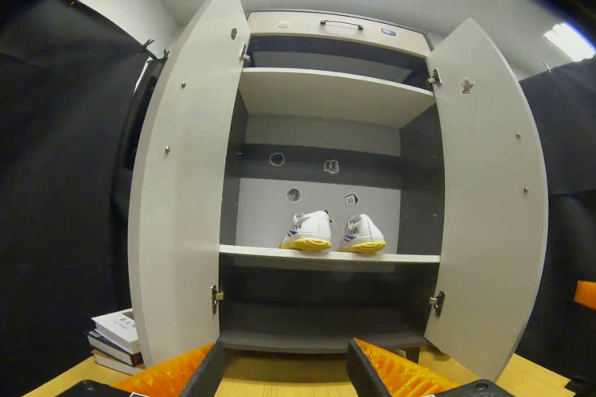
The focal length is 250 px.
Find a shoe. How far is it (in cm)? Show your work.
Pixel: (306, 236)
Opposite edges: (289, 230), (330, 230)
Apparent size = 330 − 289 = 41 px
Actual size ≈ 7.5 cm
Distance = focal length × actual size / apparent size = 250 × 7.5 / 41 = 45.7 cm
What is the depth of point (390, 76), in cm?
56.9
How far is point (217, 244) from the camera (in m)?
0.503
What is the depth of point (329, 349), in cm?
50.1
